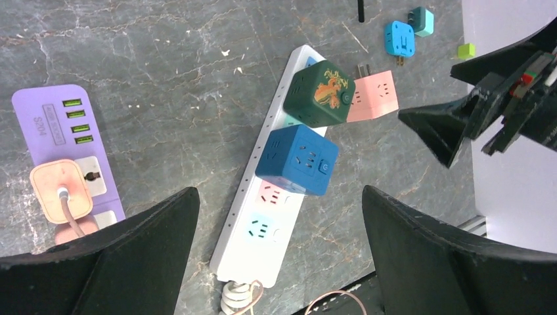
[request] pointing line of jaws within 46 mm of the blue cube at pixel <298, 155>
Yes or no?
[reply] No.
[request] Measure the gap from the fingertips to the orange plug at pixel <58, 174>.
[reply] That's about 156 mm.
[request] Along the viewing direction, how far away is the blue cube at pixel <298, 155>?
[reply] The camera is 284 mm from the blue cube at pixel <298, 155>.
